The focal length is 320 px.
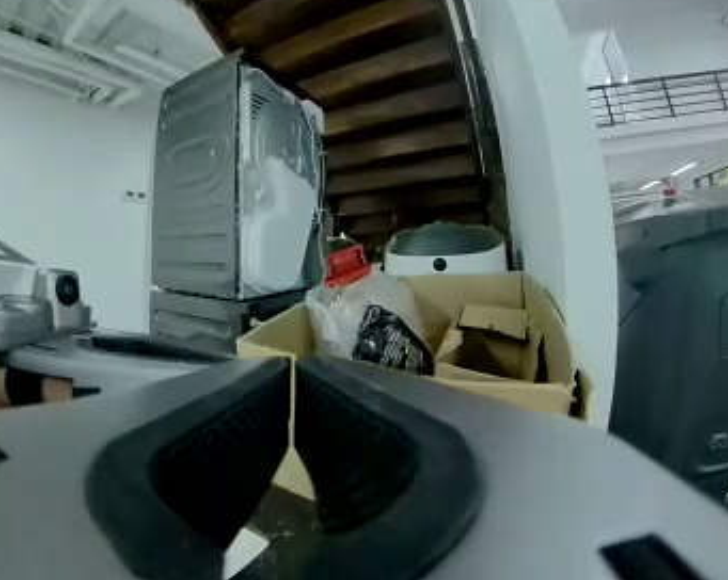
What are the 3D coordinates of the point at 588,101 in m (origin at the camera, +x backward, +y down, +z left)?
(-0.483, -0.311, -0.431)

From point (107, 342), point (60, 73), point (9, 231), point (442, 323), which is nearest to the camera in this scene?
point (107, 342)

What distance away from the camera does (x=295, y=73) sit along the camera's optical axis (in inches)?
61.49

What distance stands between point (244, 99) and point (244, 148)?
0.565 feet

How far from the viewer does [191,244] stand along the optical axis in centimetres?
96.5

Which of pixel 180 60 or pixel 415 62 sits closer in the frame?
pixel 415 62

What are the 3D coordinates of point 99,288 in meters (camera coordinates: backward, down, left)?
(-1.972, 0.106, 1.972)

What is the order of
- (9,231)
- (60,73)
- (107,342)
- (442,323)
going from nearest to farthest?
(107,342)
(442,323)
(60,73)
(9,231)

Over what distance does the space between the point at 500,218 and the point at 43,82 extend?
3.396m

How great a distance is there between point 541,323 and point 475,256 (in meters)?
0.582

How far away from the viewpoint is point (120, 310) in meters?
2.154

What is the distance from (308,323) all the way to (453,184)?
1.832 meters

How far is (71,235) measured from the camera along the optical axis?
5.636ft

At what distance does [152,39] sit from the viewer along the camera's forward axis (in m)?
1.402

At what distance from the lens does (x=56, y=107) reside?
1.395 meters

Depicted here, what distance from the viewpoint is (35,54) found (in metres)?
0.931

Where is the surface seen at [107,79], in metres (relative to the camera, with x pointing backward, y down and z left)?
(-1.422, -1.359, 1.733)

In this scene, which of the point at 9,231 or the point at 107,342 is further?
the point at 9,231

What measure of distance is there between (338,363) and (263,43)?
199.3 cm

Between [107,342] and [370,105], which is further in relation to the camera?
[370,105]

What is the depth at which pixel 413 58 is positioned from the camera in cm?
140.1

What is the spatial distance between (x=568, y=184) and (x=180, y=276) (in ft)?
3.666

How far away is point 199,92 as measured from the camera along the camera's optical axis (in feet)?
2.903
